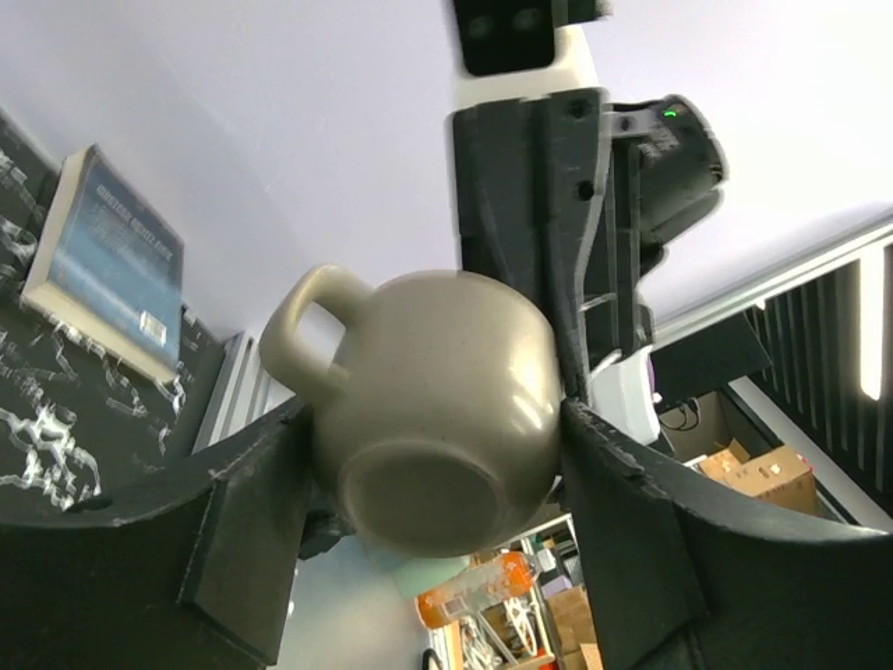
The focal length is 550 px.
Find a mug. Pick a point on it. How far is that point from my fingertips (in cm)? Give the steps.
Where the fingertips would meet: pixel (441, 411), depth ≈ 14.9 cm
Mug: pixel (436, 401), depth ≈ 11.3 cm
Forward = object depth - fingertip depth = 11.3 - 14.9 = -3.6 cm
Right of the fingertips ≈ -0.1 cm
Down from the fingertips ≈ -0.7 cm
Distance = √(forward² + right² + down²) = √((-3.6)² + (-0.1)² + (-0.7)²) = 3.7 cm
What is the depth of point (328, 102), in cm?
59.6
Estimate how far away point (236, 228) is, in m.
0.66
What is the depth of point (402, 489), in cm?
11.9
